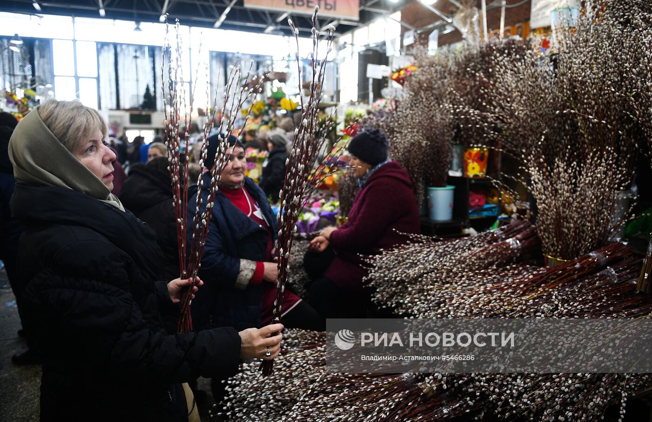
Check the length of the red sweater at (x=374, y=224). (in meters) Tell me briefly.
Looks like 0.58m.
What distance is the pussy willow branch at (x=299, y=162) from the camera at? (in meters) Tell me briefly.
Roughly 1.39m from the viewpoint.
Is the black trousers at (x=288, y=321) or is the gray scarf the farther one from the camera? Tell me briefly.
The black trousers, by depth.
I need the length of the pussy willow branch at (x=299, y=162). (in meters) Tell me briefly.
close to 0.95m
